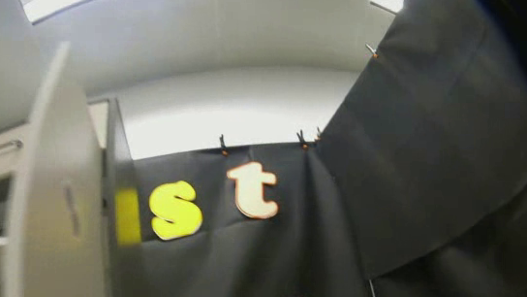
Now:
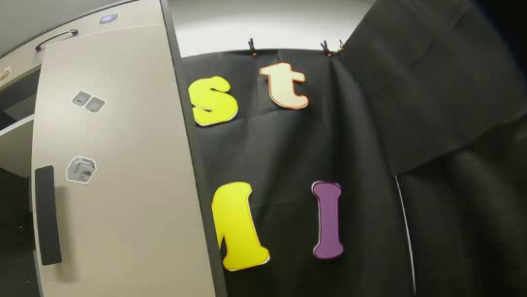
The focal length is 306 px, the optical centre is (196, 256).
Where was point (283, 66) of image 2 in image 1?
[253, 166]
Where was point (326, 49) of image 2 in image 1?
[302, 140]
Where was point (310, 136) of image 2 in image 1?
[277, 247]
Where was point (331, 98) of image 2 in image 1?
[304, 200]
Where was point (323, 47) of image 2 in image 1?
[298, 137]
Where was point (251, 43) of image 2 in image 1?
[222, 139]
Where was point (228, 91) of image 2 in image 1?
[192, 199]
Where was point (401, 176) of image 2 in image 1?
[376, 279]
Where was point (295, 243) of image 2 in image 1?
out of view
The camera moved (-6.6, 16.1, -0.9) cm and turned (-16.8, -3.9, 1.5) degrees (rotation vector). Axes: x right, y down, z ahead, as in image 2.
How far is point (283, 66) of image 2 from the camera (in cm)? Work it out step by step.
In image 1: (253, 166)
Lens distortion: too large to triangulate
Estimated depth ~ 103.3 cm
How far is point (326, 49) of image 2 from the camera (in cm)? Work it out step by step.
In image 1: (302, 140)
Lens distortion: too large to triangulate
Estimated depth ~ 108.2 cm
